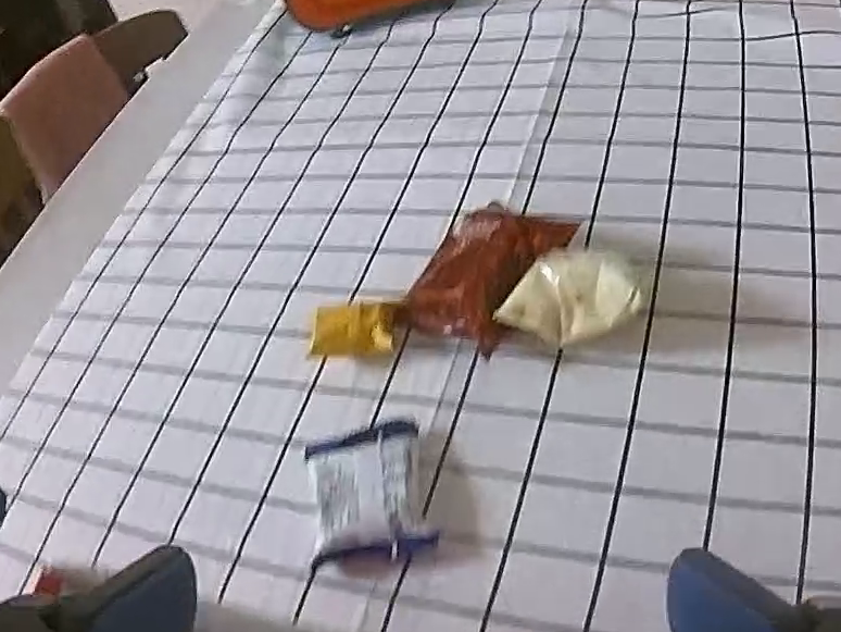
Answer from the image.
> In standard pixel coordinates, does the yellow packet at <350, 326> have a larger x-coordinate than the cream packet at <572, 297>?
no
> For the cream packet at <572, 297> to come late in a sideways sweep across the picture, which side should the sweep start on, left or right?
left
